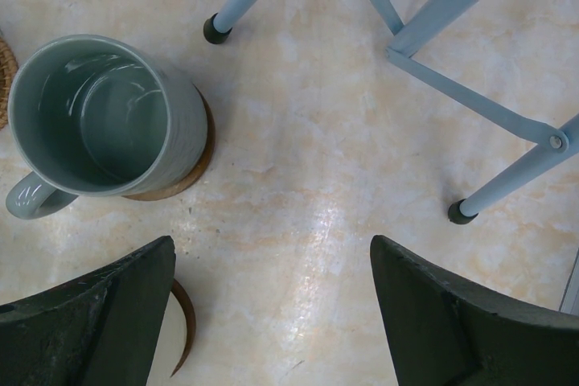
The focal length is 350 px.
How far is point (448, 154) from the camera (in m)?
0.298
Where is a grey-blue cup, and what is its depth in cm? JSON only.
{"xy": [101, 112], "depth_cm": 26.7}
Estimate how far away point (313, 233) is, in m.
0.300
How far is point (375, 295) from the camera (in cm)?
30.6
